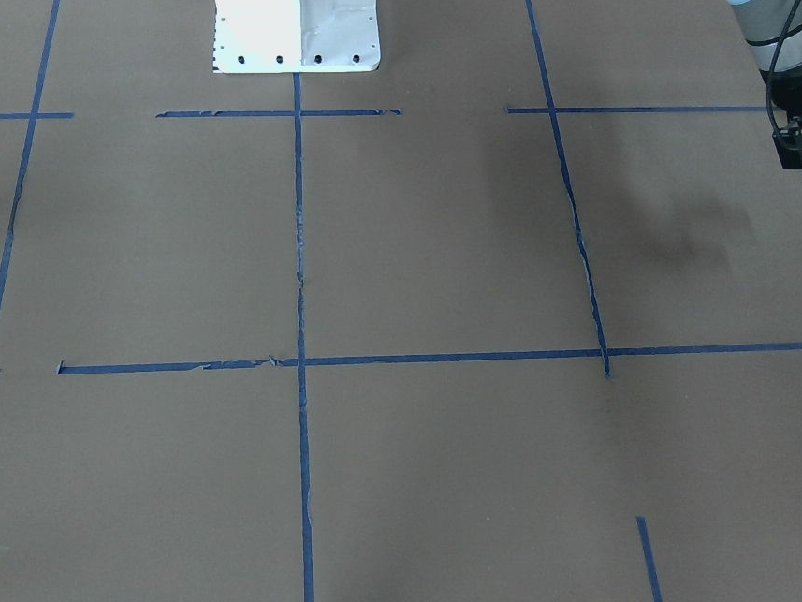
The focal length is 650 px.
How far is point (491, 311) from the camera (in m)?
0.880
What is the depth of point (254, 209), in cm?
92.5
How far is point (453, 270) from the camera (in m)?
0.901
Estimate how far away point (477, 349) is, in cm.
85.2
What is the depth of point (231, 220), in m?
0.917
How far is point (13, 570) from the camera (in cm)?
72.3
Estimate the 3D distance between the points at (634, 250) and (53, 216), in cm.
82.5
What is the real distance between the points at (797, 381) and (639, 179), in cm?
34.7
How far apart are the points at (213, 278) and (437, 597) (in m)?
0.483
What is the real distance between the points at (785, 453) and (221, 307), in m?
0.744
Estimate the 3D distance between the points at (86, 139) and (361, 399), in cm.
55.9
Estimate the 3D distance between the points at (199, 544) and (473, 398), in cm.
37.2
